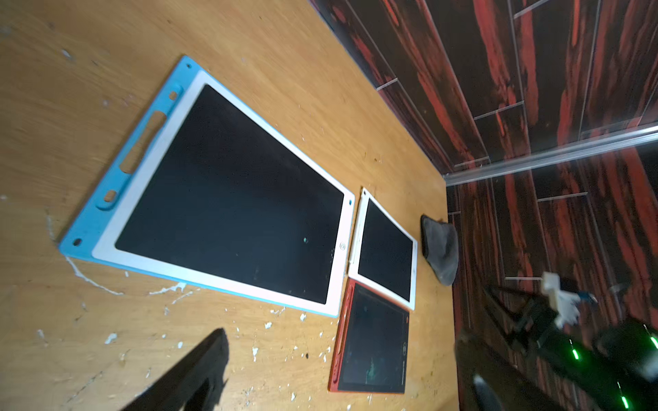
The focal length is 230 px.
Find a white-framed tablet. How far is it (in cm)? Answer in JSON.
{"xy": [227, 191], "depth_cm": 24.3}
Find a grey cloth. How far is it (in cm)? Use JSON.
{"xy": [437, 233], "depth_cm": 68.6}
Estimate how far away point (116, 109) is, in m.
0.186
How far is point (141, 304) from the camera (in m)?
0.180
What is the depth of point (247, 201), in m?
0.259
